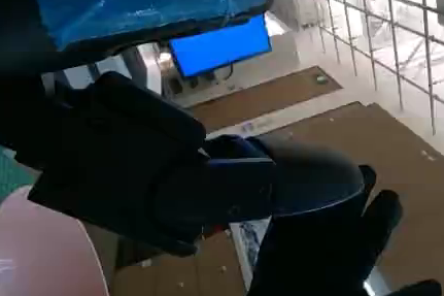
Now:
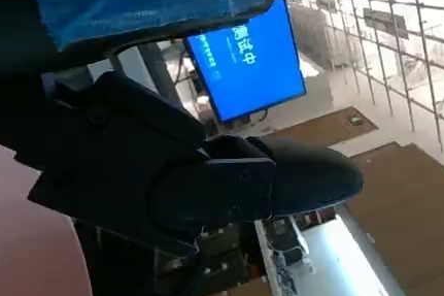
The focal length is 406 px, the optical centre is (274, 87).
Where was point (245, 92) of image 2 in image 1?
[209, 48]
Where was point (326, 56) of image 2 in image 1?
[292, 15]
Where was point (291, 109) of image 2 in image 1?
[256, 68]
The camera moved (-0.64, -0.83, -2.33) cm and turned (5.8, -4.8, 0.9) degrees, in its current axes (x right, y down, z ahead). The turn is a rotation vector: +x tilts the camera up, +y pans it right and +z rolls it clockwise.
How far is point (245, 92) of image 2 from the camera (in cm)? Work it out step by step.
Same point in image 1: (209, 48)
Lens distortion: small
With the camera's turn undone = (209, 48) rotated by (-5.8, 4.8, -0.9) degrees = (243, 90)
Disparity in x = 243 - 245 = -2 px, too small to triangulate
Depth by eye: about 149.1 cm
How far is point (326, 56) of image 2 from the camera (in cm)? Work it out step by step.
Same point in image 1: (292, 15)
Lens distortion: small
With the camera's turn undone = (292, 15) rotated by (-5.8, 4.8, -0.9) degrees = (325, 56)
Disparity in x = 325 - 326 = -1 px, too small to triangulate
Depth by eye: about 585.1 cm
